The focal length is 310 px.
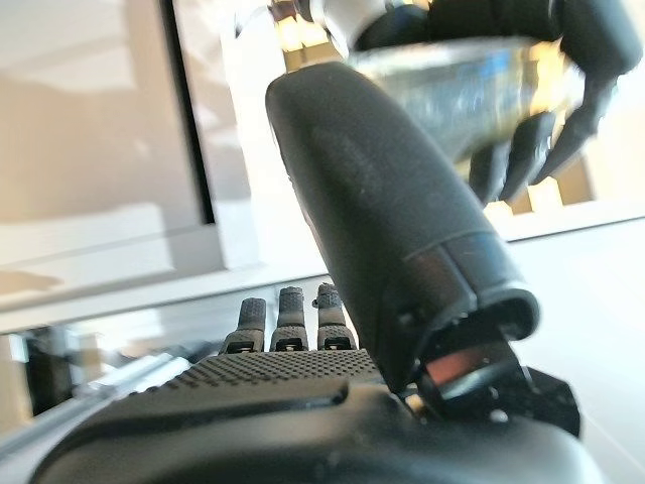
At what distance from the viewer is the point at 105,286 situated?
0.333 metres

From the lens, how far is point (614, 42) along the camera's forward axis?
0.365 ft

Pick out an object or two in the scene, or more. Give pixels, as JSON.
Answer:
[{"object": "bottle", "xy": [453, 86]}]

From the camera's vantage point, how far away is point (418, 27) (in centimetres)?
20.4

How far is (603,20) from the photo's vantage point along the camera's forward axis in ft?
0.365

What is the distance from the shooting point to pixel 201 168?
317 millimetres
